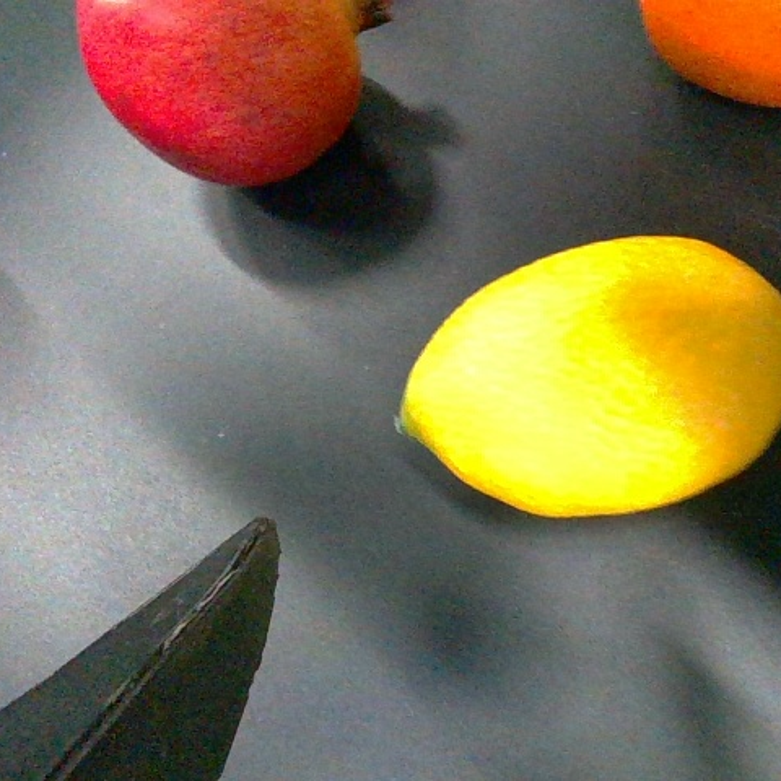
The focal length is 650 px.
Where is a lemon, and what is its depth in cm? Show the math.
Pixel: (599, 375)
Edges: (573, 248), (621, 514)
Size in pixels = √((621 - 573)² + (514 - 248)²) = 270 px
Physical size ≈ 5.4 cm
Depth = focal length · physical size / size in pixels = 650 · 5.4 / 270 = 13.0 cm
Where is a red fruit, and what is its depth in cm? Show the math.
Pixel: (225, 80)
Edges: (98, 93), (358, 93)
Size in pixels = 358 - 98 = 260 px
Physical size ≈ 6.8 cm
Depth = focal length · physical size / size in pixels = 650 · 6.8 / 260 = 17.0 cm
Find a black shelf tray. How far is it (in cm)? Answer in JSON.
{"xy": [207, 458], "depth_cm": 18.8}
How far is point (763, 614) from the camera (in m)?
0.153
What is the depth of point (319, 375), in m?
0.190
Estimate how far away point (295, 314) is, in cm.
19.7
